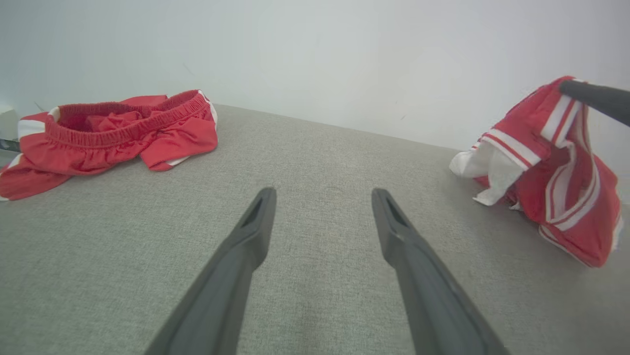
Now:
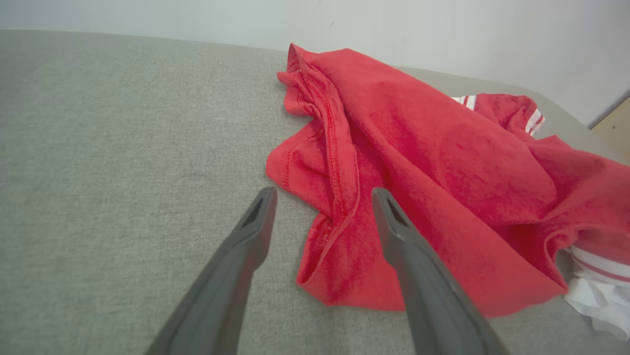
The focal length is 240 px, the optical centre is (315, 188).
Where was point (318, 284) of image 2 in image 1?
hidden
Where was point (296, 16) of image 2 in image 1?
[377, 110]
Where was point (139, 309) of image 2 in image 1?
[314, 238]
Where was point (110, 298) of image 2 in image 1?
[300, 230]
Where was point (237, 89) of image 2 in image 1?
[349, 150]
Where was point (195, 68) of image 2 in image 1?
[324, 136]
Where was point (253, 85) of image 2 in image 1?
[358, 149]
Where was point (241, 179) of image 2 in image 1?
[358, 194]
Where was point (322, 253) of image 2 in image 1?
hidden
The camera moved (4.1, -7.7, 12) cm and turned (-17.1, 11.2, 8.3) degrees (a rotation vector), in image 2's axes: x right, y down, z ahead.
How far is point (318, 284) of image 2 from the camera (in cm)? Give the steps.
Same point in image 1: hidden, so can't triangulate
Depth ≈ 13.4 cm
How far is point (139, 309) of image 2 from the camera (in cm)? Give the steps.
Same point in image 1: (314, 238)
Lens distortion: small
With the camera's turn undone = (314, 238) rotated by (17.1, -11.2, -8.3) degrees = (269, 169)
Parallax in y = 169 - 309 = -140 px
Pixels from centre = 169 - 188 = -19 px
Depth = (focal length · move down - pixels from centre · move ahead) / parallax = (240 · (-7.7) - (-19) · 12) / (-140) = (-1848 - (-228)) / (-140) = -1620 / (-140) = 11.6 cm
